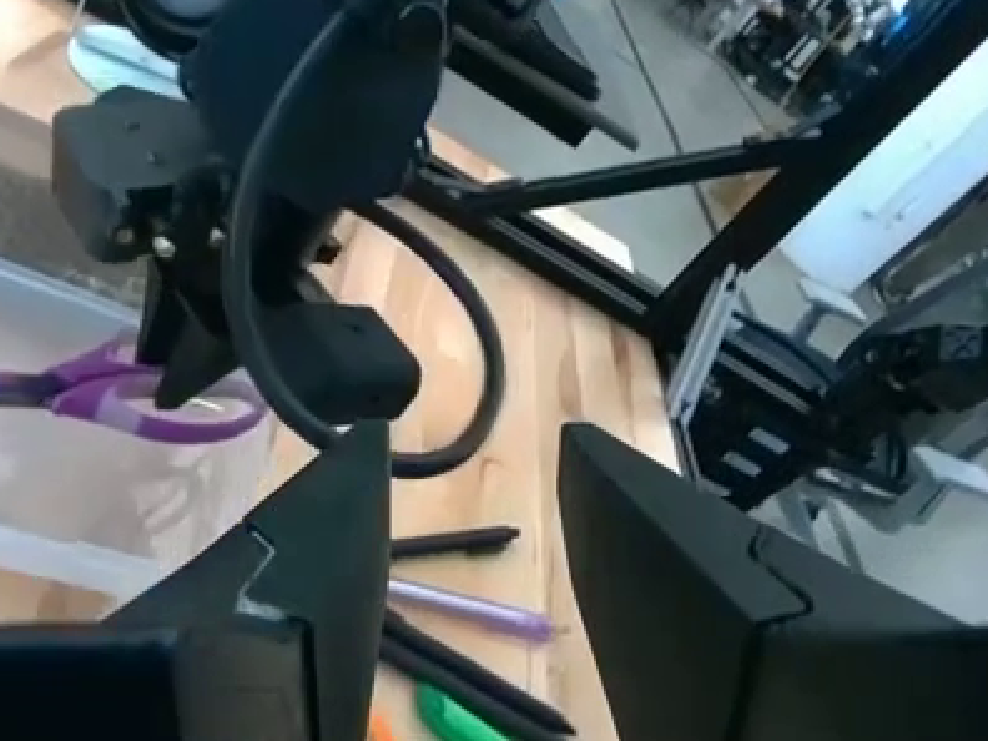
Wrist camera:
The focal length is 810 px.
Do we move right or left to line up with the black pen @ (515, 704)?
Right.
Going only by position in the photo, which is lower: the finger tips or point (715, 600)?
Point (715, 600).
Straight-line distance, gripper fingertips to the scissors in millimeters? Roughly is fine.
247 millimetres.
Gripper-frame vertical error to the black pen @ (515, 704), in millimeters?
246 millimetres down.
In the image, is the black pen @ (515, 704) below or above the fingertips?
Below.
